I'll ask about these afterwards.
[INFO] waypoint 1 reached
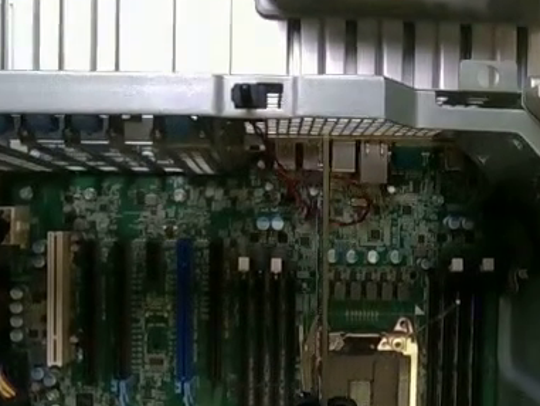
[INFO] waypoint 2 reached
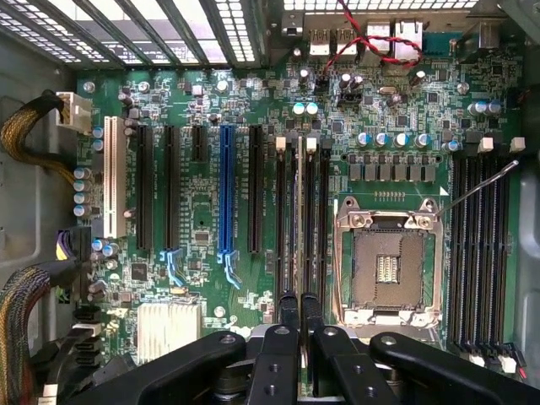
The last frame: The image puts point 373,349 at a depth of 10 centimeters.
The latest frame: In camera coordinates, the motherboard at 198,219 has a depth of 24 centimeters.
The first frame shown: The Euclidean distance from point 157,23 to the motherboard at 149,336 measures 21 centimeters.
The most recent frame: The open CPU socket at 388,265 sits 24 centimeters from the camera.
